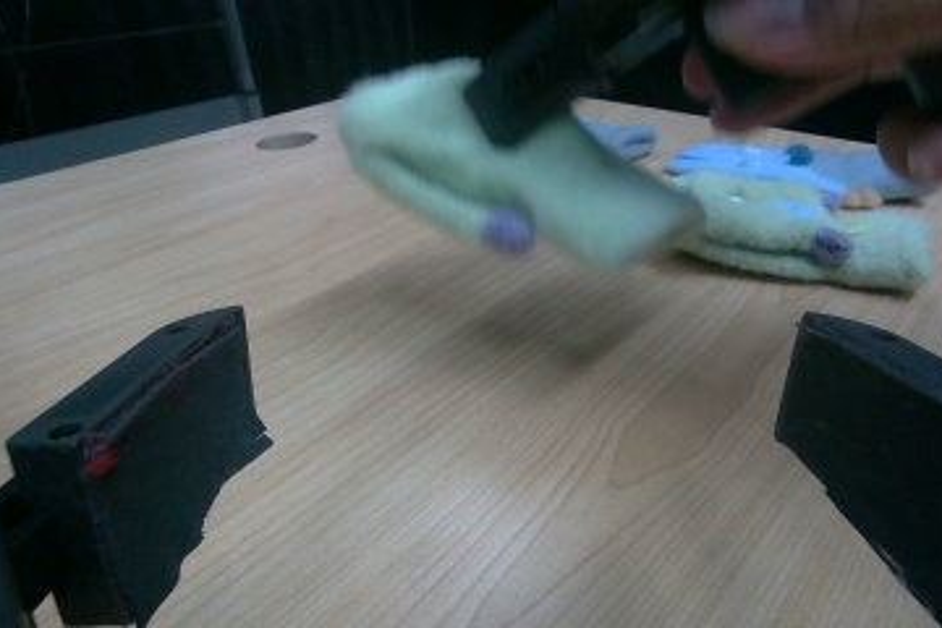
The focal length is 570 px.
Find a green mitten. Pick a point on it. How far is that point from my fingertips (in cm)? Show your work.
Where the fingertips would meet: pixel (511, 352), depth: about 11.4 cm
Green mitten: pixel (592, 202), depth: about 17.3 cm
Forward = object depth - fingertip depth = 17.3 - 11.4 = 5.9 cm
Right of the fingertips: about 3.0 cm
Down from the fingertips: about -4.2 cm
Straight-line distance = sqrt(forward^2 + right^2 + down^2) = sqrt(5.9^2 + 3.0^2 + (-4.2)^2) = 7.8 cm
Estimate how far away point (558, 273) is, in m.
0.26
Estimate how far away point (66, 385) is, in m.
0.21
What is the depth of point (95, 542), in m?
0.06
